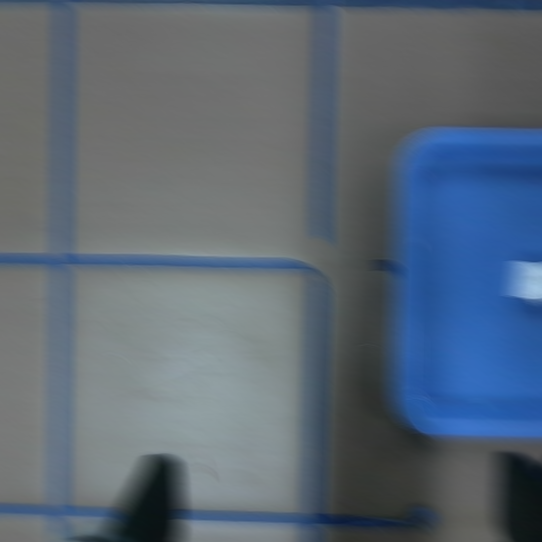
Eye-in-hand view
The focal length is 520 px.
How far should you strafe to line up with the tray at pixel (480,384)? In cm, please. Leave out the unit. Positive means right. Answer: 15.1
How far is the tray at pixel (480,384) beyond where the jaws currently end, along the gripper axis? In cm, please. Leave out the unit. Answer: 31.8
